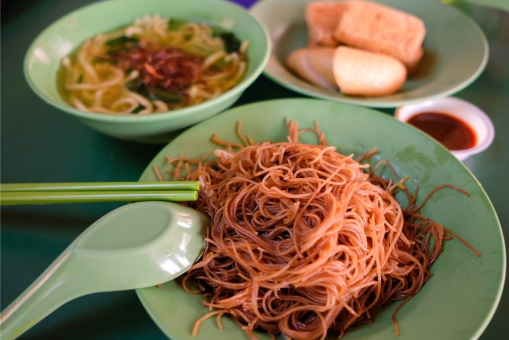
distance from the red chili sauce @ (445, 129) to the small white sauce dish @ (459, 114): 18 millimeters
the red chili sauce actual length: 47 millimeters
depth at the red chili sauce: 304 millimeters
